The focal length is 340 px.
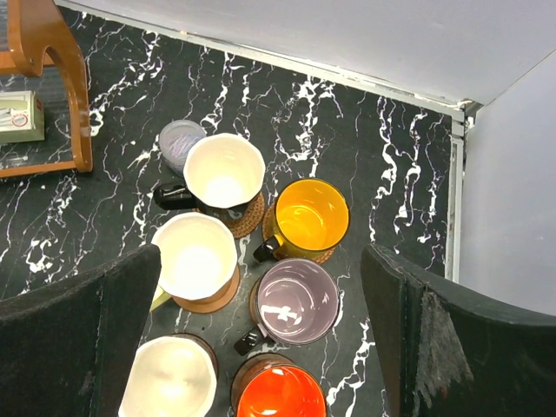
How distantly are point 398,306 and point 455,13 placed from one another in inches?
19.54

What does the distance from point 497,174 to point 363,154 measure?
20.3cm

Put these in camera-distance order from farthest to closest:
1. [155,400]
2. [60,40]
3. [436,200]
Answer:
[436,200], [60,40], [155,400]

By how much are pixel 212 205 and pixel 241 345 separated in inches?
5.66

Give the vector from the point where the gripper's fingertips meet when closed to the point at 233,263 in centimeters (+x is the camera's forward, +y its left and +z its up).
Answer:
(17.9, 3.6, -3.3)

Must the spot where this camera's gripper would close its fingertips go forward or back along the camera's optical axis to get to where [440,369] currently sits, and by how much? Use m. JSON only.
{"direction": "back", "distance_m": 0.069}

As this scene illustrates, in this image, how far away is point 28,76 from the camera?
32.3cm

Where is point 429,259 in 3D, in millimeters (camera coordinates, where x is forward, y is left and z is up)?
(490, -217, -69)

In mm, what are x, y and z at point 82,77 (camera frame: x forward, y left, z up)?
(476, 276, 189)

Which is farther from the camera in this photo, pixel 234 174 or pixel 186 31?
pixel 186 31

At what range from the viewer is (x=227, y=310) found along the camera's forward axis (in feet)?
1.40

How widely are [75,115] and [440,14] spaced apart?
19.68 inches

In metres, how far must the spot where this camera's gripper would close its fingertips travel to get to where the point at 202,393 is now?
0.21

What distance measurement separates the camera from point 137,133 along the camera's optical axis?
0.48 m

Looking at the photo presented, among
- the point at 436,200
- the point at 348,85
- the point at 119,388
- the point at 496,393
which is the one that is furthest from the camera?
the point at 348,85

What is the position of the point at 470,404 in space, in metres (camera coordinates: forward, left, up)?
(0.073, -0.041, -0.041)

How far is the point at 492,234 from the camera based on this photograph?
1.589ft

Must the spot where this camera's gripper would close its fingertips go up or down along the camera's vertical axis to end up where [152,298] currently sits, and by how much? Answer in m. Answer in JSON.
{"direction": "down", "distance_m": 0.018}

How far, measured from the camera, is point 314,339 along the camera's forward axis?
340mm

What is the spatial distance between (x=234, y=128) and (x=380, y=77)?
272mm

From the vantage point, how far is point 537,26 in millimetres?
448

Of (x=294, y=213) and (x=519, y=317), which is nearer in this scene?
(x=519, y=317)

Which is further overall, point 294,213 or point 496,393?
point 294,213

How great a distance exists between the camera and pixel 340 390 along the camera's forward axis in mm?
419

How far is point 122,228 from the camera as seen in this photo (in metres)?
0.44

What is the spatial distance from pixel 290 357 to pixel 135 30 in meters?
0.54

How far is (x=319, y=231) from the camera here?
0.46 metres
